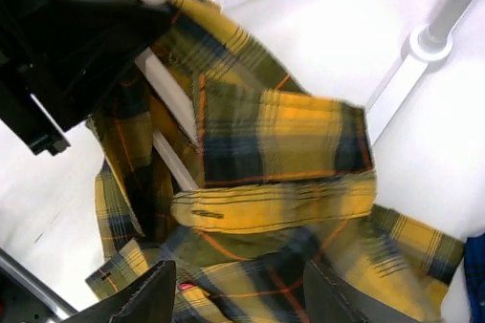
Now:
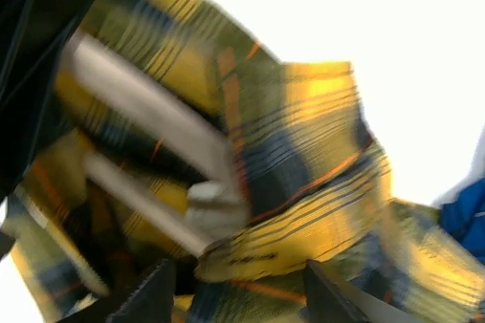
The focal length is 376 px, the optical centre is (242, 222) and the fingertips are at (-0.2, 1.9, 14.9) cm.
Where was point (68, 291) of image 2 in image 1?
[124, 236]
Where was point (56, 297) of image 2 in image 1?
[116, 239]
